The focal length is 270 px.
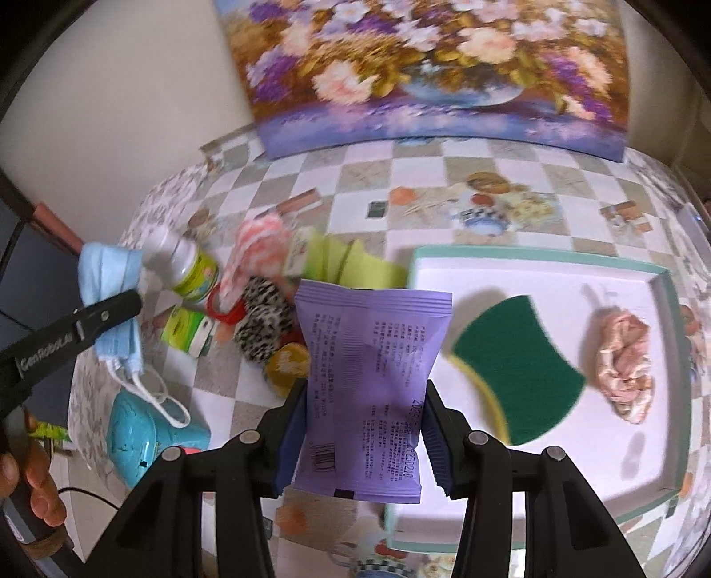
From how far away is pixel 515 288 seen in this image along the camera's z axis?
212mm

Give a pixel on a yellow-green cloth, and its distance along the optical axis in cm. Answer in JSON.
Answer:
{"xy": [351, 267], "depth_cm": 24.9}

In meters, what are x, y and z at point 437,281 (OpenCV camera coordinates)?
(0.067, -0.028, 0.232)

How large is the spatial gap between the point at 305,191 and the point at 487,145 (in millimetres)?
257

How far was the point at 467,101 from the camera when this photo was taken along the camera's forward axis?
10.32 inches

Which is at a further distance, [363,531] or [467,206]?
[467,206]

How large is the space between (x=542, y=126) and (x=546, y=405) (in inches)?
14.43

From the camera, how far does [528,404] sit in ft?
0.493

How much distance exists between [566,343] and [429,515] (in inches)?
7.03

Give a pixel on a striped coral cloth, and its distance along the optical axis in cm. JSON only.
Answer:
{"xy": [255, 254], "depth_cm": 22.5}

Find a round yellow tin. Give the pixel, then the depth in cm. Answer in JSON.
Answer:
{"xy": [289, 366], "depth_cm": 20.7}

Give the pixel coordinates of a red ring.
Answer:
[222, 311]

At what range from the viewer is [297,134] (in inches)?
13.64

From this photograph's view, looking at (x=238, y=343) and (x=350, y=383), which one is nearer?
(x=350, y=383)

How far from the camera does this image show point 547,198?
0.239 meters

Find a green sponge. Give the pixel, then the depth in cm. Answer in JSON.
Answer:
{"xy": [517, 369], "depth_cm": 16.1}

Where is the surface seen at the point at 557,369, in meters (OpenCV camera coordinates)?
(0.139, 0.039, 0.153)

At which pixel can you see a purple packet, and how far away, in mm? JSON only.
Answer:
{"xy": [371, 378], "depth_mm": 98}

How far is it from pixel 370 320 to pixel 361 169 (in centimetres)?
29.2

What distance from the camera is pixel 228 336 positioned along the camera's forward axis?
27.0 cm

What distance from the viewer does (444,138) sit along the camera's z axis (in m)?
0.314

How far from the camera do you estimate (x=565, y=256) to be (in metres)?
0.187

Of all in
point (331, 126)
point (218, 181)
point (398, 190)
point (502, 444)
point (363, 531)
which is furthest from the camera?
point (218, 181)
